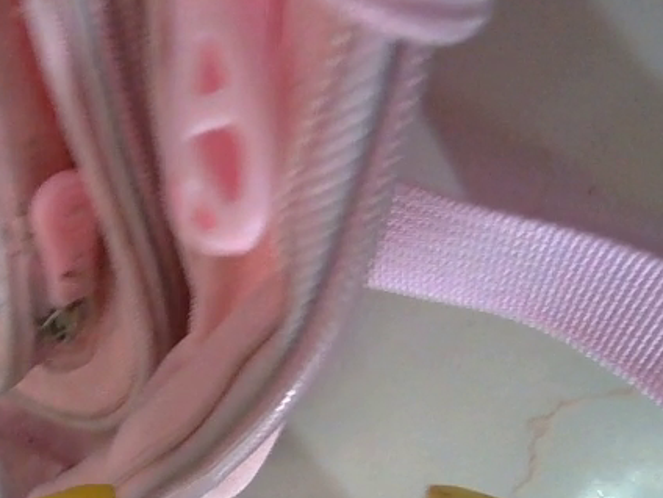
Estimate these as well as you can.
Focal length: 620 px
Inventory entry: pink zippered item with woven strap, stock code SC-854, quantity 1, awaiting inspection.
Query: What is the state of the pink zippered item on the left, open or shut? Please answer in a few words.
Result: It is open
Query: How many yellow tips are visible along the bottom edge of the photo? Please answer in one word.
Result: Two
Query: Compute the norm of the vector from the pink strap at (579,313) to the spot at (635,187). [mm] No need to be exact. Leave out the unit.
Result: 24
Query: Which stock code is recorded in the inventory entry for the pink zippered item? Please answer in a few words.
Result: SC-854
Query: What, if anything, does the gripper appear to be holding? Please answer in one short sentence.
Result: The gripper does not appear to be holding anything.
